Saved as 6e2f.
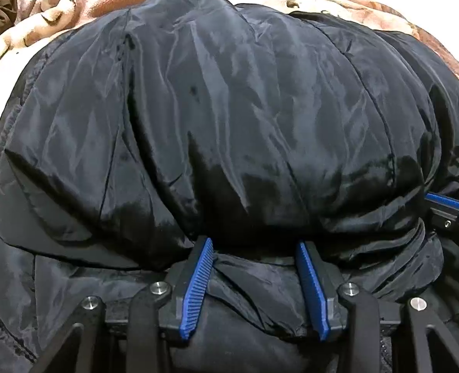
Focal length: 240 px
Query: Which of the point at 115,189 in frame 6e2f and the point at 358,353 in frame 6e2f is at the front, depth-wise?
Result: the point at 358,353 in frame 6e2f
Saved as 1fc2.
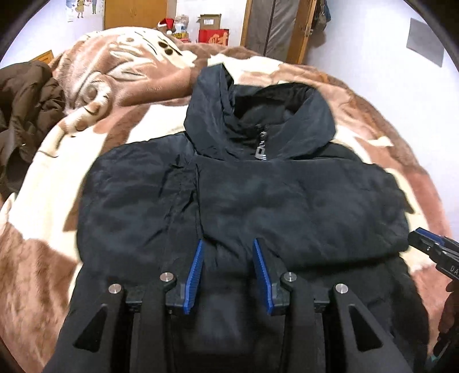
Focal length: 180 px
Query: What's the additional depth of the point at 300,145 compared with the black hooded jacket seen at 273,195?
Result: 7.6 centimetres
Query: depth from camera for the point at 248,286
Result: 13.6 centimetres
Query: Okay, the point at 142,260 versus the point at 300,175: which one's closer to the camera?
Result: the point at 142,260
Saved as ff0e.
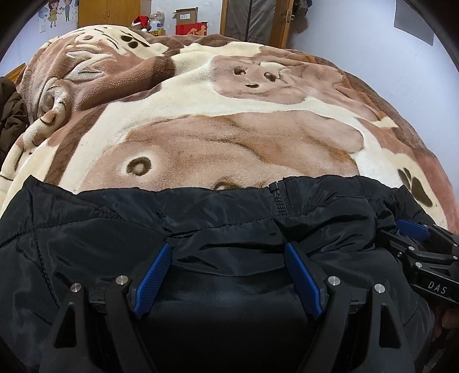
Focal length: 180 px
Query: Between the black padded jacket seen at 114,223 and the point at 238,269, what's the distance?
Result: 9.9 centimetres
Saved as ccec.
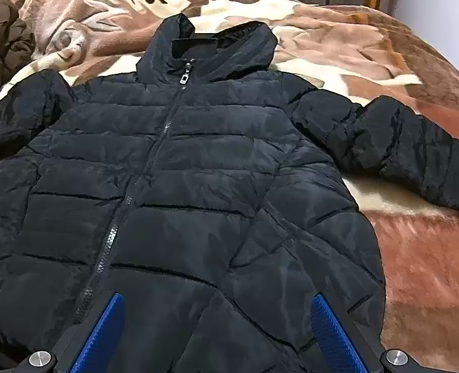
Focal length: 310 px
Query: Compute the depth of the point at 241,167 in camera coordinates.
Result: 36.5 centimetres
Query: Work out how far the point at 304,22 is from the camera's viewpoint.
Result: 86.4 centimetres
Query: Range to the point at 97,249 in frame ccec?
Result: 27.4 centimetres
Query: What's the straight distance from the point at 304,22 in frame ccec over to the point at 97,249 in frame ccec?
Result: 90.6 centimetres
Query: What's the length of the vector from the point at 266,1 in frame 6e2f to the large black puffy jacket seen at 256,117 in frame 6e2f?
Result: 43.7 centimetres
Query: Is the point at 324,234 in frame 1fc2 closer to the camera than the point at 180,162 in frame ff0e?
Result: yes
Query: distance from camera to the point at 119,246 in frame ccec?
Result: 27.7 centimetres
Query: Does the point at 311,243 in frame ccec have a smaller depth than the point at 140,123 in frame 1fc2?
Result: yes
